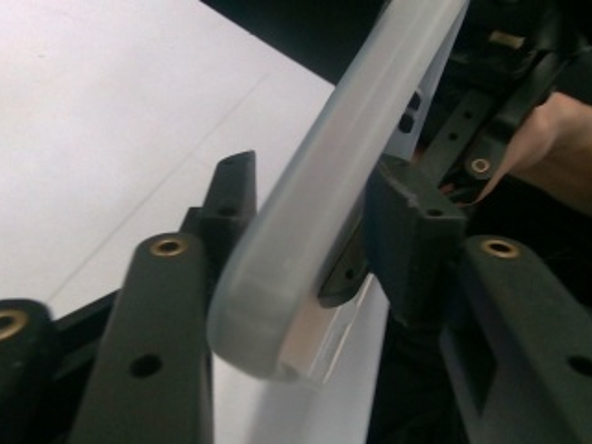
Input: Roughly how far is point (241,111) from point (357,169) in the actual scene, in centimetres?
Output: Approximately 32.2 centimetres.
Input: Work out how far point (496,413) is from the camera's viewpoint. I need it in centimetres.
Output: Approximately 6.5 centimetres.
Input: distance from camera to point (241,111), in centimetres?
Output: Approximately 39.2 centimetres.
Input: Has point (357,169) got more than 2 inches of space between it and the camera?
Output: Yes.
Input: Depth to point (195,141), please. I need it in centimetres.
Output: Approximately 33.8 centimetres.
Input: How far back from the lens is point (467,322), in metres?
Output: Approximately 0.078 metres.
